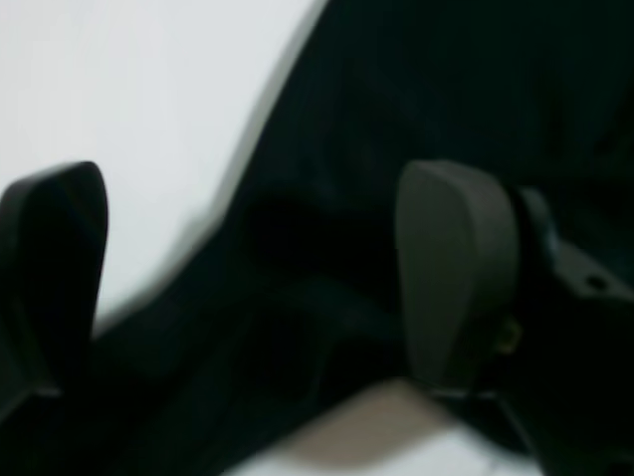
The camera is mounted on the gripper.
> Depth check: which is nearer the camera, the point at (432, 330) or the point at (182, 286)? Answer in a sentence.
The point at (432, 330) is in front.
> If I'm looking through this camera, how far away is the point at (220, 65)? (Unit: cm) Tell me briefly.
20.5 centimetres.
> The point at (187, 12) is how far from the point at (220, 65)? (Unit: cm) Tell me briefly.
About 2.5 centimetres.
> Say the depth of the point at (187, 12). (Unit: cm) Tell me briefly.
About 20.5 centimetres.
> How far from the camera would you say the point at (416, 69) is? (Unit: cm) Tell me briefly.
Maybe 22.0 centimetres.
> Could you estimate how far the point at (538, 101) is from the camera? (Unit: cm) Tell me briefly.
22.8 centimetres from the camera.
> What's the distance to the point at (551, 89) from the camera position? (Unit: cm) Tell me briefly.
22.9 centimetres, roughly.
